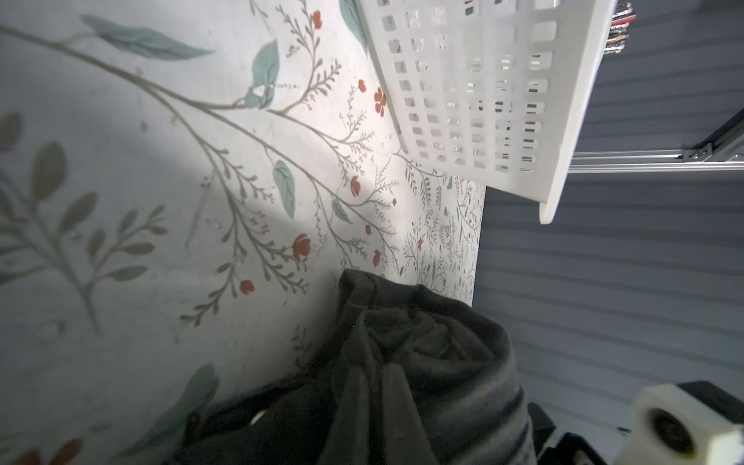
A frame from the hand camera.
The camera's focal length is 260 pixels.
The white perforated plastic basket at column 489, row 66 on the left side of the tool? Answer in JSON. Answer: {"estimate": false}
At what distance from the camera does the white perforated plastic basket appear? [meters] Answer in JSON. Answer: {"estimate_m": 0.119}
in gripper frame, up/down to the white perforated plastic basket? [meters] Answer in JSON. Count up as positive. Answer: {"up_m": 0.097}
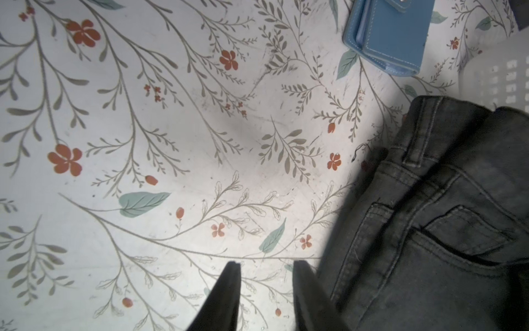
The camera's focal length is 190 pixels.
The blue wallet on the left side of the tool? Answer in JSON. Answer: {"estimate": false}
At what distance from the camera does the blue wallet appear? [meters] Answer in JSON. Answer: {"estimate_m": 0.166}
in gripper frame, up/down to the blue wallet? [meters] Answer in JSON. Positive means up. Answer: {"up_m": 0.114}
